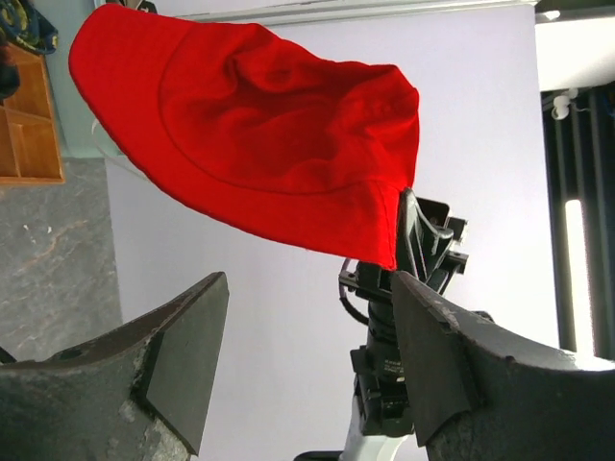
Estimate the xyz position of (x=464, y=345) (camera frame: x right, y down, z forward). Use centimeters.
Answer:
(3.2, 2.5, 8.0)

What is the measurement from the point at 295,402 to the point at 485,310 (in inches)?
18.15

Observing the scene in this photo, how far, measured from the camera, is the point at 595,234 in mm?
2230

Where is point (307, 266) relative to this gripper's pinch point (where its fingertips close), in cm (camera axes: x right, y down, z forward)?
(-0.9, 6.0, 66.0)

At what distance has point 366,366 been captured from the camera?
0.381m

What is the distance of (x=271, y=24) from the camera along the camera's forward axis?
0.779 meters

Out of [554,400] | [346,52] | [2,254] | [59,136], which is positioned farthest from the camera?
[346,52]

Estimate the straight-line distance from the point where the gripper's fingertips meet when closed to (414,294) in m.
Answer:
0.048

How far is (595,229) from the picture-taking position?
222.8 cm

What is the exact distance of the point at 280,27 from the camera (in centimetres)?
78.7

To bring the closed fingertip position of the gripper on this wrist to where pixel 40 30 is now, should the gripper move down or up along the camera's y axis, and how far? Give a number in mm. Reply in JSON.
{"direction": "up", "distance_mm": 290}

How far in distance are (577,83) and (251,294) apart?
211.8 cm

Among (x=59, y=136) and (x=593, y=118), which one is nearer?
(x=59, y=136)

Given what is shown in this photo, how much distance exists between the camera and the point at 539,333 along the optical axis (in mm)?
822

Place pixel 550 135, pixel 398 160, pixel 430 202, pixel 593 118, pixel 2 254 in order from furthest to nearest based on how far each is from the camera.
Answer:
1. pixel 550 135
2. pixel 593 118
3. pixel 2 254
4. pixel 430 202
5. pixel 398 160

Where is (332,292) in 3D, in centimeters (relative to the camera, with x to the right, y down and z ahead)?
(4.0, 13.5, 81.1)

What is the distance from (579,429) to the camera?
0.050m

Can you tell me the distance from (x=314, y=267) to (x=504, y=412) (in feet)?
2.461

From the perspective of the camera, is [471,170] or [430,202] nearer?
[430,202]

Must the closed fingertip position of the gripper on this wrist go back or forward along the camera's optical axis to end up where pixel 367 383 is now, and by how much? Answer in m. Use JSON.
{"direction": "forward", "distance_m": 0.239}

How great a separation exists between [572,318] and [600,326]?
14.5 centimetres

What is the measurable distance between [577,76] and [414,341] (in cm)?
229.1

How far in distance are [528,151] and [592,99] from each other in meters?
1.827

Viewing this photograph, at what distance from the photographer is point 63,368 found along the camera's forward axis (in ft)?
0.200

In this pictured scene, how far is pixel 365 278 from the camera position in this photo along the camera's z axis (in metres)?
0.293

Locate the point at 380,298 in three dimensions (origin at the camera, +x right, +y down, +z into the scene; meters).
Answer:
(0.052, 0.054, 0.294)
